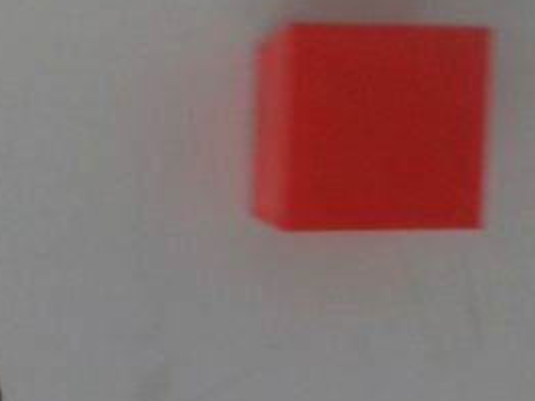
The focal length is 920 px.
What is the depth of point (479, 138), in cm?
23.1
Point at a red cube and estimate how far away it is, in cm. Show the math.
Location: (371, 90)
Endpoints: (257, 125), (483, 130)
Size in the image = sqrt((483 - 257)**2 + (130 - 125)**2) = 226 px
Real size ~ 6.0 cm
Distance from the camera = focal length * real size / size in the image = 920 * 6.0 / 226 = 24.4 cm
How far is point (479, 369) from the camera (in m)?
0.28
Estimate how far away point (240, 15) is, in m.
0.26
